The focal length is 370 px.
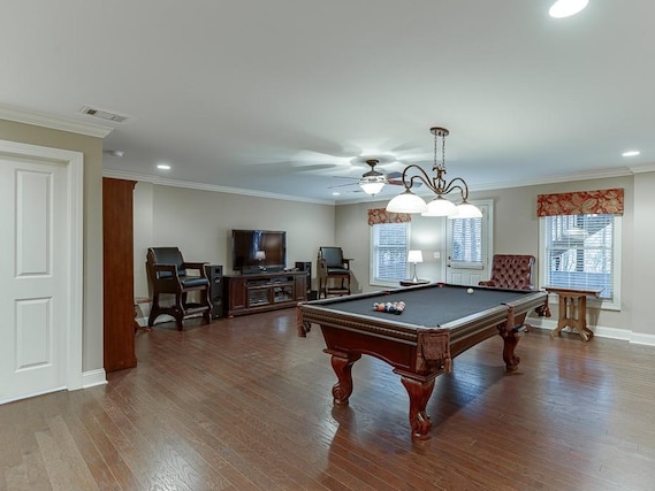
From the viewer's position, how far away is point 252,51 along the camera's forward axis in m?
2.17

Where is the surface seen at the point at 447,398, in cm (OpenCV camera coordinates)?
(107, 136, 324)

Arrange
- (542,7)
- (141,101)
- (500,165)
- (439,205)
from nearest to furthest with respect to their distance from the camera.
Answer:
(542,7)
(141,101)
(439,205)
(500,165)

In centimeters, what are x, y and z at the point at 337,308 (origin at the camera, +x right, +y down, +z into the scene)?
(9, 55, 318)

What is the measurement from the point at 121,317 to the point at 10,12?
2.99 metres

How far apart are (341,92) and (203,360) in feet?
10.9

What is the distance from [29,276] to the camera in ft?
11.1

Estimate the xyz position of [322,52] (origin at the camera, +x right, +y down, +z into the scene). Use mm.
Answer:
(-23, -1130, 2161)

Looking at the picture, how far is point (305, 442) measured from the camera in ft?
8.34

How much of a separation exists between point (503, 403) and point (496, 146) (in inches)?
106

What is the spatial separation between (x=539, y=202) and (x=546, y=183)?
336 millimetres

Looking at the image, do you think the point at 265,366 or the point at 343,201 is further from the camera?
the point at 343,201

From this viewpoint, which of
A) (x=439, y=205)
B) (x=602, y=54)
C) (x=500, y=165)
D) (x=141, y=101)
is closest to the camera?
(x=602, y=54)

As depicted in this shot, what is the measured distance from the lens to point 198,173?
590cm

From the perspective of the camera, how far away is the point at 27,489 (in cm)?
210

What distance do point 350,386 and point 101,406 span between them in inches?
81.1

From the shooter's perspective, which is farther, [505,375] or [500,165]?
[500,165]

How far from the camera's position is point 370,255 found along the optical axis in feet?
27.8

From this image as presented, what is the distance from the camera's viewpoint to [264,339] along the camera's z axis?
17.2 feet

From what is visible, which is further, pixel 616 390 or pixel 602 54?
pixel 616 390

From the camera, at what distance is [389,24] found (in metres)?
1.87

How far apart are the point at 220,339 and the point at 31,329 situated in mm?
2249

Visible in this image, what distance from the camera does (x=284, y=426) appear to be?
2772 millimetres
